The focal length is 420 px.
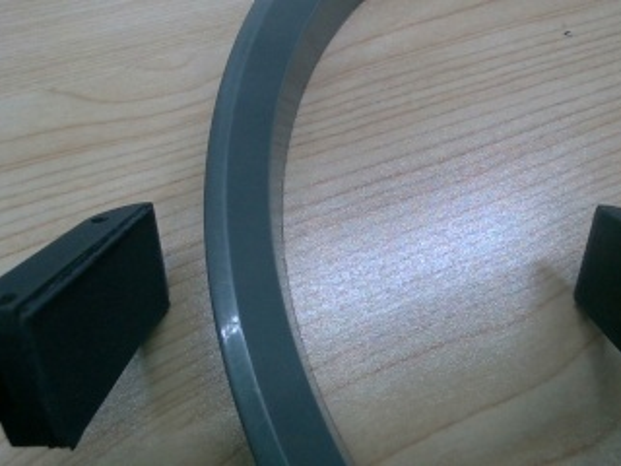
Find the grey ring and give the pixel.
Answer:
(241, 241)

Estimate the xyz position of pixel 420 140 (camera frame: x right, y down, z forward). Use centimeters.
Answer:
(2.9, -2.5, 11.0)

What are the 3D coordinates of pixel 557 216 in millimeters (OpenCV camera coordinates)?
(62, -4, 100)

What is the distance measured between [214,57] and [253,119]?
0.151ft

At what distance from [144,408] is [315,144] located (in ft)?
0.24

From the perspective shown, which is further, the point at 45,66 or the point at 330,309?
the point at 45,66

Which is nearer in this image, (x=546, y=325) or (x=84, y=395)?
(x=84, y=395)

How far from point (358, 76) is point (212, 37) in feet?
0.15

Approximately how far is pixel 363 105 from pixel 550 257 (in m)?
0.06

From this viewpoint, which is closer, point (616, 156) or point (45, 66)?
point (616, 156)

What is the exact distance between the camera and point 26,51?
129 mm

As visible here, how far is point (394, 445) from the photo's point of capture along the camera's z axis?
0.08 metres

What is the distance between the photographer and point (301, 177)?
108 mm

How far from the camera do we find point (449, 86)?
11.7 cm

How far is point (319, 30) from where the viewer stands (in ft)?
0.38

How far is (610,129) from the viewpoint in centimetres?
10.8

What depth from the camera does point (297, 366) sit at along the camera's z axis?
7.3 centimetres

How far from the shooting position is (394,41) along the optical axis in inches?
4.89
